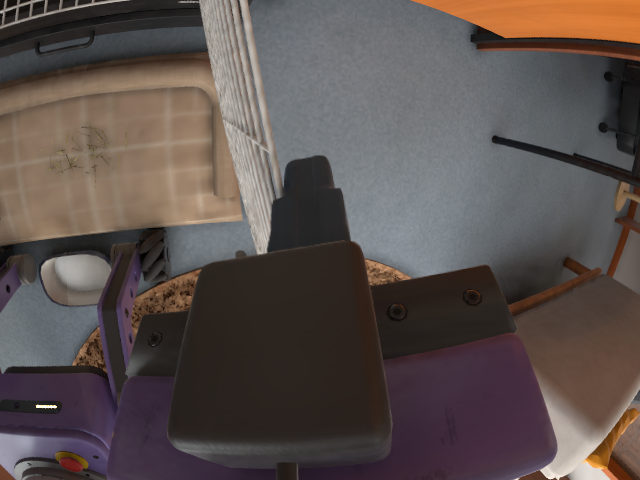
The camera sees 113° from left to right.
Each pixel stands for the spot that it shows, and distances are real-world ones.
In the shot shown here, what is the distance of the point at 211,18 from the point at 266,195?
17.9 cm

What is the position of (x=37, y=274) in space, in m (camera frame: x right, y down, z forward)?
(-0.616, 0.075, 0.516)

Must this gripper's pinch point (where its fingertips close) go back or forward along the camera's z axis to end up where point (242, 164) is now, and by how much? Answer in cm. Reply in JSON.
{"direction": "forward", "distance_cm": 10.8}

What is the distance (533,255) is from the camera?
1117 millimetres

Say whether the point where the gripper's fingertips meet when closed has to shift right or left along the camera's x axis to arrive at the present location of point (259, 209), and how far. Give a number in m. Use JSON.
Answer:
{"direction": "left", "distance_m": 0.040}

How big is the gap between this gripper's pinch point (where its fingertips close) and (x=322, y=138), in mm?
514

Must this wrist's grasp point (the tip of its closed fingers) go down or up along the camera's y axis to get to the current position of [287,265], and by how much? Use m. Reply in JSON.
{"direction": "down", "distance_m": 0.033}

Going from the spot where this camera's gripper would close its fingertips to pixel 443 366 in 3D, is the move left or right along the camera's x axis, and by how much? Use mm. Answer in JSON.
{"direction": "right", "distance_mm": 28}

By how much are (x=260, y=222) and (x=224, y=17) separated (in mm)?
160

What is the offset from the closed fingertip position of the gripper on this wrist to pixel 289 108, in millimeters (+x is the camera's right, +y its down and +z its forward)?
(-55, -226, 434)

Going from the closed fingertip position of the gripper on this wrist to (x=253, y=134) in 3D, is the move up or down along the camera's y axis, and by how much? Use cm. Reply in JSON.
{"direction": "up", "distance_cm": 2.8}

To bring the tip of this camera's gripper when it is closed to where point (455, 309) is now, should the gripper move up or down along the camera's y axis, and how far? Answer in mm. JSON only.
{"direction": "down", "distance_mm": 44}

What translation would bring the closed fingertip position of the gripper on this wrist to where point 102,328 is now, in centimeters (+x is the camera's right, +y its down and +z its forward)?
(-29.0, 14.8, 20.4)

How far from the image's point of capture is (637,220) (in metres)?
1.441

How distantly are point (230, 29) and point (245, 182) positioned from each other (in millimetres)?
167

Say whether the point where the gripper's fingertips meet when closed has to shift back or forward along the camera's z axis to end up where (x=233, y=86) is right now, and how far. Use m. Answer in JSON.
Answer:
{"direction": "forward", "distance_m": 0.035}

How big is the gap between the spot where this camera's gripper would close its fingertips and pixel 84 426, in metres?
0.392

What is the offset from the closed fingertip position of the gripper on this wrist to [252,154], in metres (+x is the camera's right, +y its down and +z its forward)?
(-0.037, -0.024, 0.036)

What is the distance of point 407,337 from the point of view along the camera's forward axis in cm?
6.4

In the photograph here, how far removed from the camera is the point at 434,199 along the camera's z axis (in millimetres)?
806
